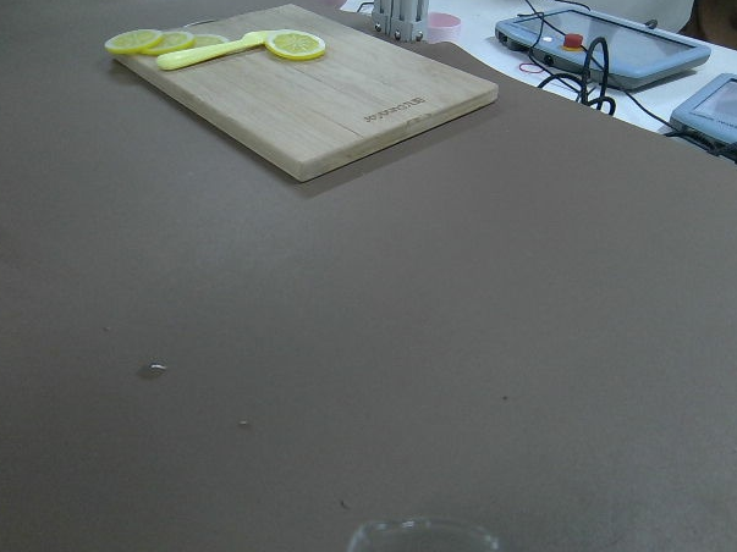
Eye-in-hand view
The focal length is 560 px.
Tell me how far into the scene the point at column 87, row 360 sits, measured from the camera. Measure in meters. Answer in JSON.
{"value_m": 0.287}

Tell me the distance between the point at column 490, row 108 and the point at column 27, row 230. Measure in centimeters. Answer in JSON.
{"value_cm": 40.1}

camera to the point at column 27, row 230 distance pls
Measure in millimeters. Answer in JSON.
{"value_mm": 369}

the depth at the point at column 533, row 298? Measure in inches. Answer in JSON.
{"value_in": 13.2}

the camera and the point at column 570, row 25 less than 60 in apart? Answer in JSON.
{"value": true}

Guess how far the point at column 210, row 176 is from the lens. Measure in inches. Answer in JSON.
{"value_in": 16.8}

